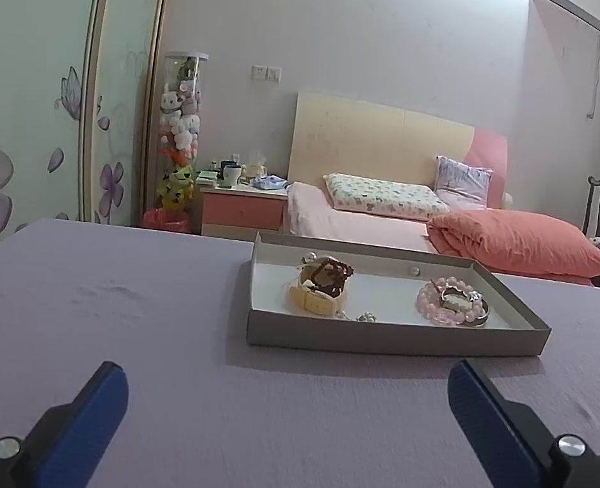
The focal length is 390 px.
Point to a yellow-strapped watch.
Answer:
(321, 285)

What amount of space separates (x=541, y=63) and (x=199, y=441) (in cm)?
317.7

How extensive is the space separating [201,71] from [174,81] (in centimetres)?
17.1

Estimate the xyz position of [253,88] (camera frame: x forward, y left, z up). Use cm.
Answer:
(223.3, 27.7, 95.0)

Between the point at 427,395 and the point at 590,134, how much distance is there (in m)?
3.377

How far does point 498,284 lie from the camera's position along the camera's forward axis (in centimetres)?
48.4

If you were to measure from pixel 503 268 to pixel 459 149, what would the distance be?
4.372 ft

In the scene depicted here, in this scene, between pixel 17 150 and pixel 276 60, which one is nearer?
pixel 17 150

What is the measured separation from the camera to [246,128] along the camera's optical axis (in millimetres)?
2308

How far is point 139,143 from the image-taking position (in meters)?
2.137

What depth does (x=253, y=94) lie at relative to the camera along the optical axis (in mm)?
2247

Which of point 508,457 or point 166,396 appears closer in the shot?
point 508,457

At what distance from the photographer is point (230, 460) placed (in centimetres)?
21.4

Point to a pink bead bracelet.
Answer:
(444, 299)

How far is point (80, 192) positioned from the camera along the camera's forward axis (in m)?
1.454

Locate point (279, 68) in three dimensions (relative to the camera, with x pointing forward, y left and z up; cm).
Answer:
(220.7, 12.2, 107.0)

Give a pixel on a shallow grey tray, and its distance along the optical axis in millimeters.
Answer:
(396, 340), 345 millimeters

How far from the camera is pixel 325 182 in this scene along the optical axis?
92.93 inches

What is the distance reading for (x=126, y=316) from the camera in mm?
341

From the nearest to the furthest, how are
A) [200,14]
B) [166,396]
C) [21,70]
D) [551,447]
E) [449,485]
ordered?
[551,447] < [449,485] < [166,396] < [21,70] < [200,14]
